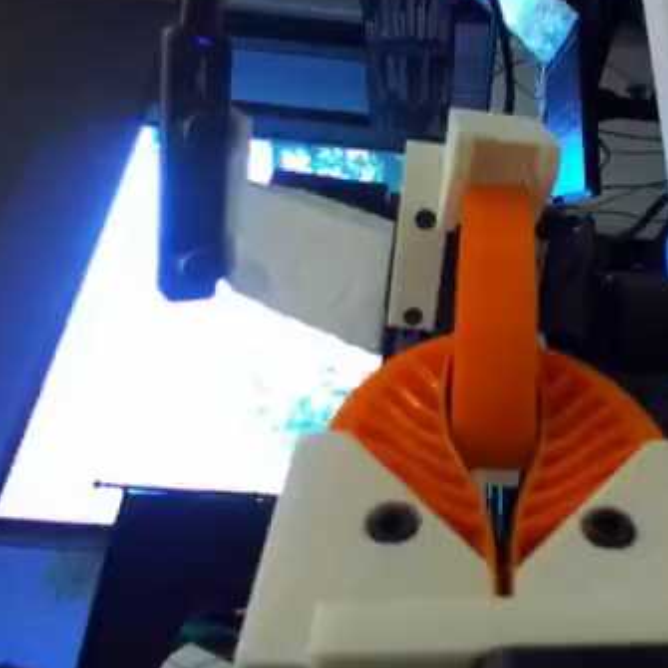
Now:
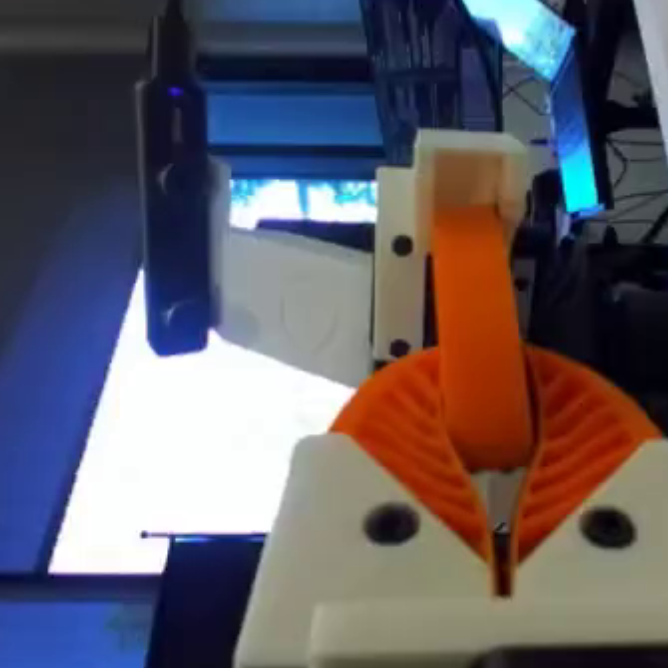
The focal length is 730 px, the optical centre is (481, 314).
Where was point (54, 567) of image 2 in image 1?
[1, 511]
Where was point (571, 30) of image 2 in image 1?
[573, 16]
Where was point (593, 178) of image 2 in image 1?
[582, 165]
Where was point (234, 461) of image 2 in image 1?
[192, 418]
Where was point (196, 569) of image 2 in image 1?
[150, 522]
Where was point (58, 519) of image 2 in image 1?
[9, 460]
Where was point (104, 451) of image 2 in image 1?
[59, 398]
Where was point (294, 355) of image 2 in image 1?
[301, 303]
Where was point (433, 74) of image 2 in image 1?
[427, 47]
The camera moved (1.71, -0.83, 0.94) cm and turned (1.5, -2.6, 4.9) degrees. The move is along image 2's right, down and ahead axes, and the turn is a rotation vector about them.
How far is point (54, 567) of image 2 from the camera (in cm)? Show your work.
Match in image 1: (1, 511)
Lens distortion: small
With the camera's turn undone = (1, 511) rotated by (-1.5, 2.6, -4.9) degrees = (62, 564)
Shift in x = 62 − 54 = 8 px, too small to triangulate
Depth by eye ≈ 225.8 cm
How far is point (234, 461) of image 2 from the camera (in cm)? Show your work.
Match in image 1: (192, 418)
Lens distortion: small
With the camera's turn undone = (192, 418) rotated by (-1.5, 2.6, -4.9) degrees = (239, 458)
Shift in x = 239 − 234 = 5 px, too small to triangulate
Depth by eye ≈ 245.1 cm
